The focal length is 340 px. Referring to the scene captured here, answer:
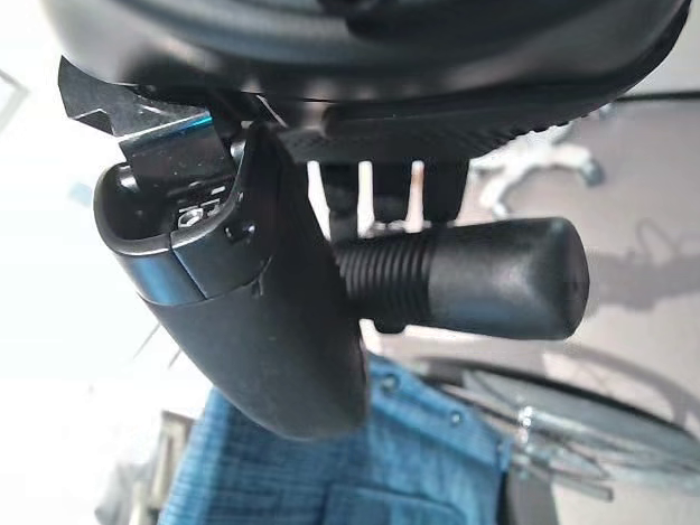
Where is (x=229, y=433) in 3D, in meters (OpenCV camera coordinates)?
(-0.062, 0.088, 0.169)

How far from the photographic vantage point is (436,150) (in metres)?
0.071

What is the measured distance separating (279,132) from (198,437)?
0.510 feet

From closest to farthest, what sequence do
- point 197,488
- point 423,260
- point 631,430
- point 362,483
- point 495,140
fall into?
point 495,140
point 423,260
point 197,488
point 362,483
point 631,430

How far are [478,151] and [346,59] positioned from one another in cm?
3.9

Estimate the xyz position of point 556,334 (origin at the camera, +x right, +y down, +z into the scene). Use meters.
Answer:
(0.049, 0.017, 0.081)

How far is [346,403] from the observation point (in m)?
0.083

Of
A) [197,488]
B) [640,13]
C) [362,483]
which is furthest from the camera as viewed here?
[362,483]

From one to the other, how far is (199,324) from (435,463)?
0.305 m

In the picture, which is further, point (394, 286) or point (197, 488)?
point (197, 488)

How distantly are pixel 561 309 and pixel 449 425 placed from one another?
0.286 meters

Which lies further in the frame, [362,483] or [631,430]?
[631,430]

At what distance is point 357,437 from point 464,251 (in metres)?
0.201

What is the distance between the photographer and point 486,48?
44 millimetres

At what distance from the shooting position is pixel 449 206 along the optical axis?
122 mm

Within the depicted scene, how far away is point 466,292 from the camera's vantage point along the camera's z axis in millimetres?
82

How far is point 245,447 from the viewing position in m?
0.176

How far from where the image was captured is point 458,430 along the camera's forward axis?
12.83 inches

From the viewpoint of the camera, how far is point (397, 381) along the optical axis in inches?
10.91

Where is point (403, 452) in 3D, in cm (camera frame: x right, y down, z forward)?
(4.3, 15.5, 26.8)

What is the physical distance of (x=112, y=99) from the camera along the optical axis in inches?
2.08

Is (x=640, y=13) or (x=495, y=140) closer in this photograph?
(x=640, y=13)

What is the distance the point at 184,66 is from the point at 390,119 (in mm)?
30
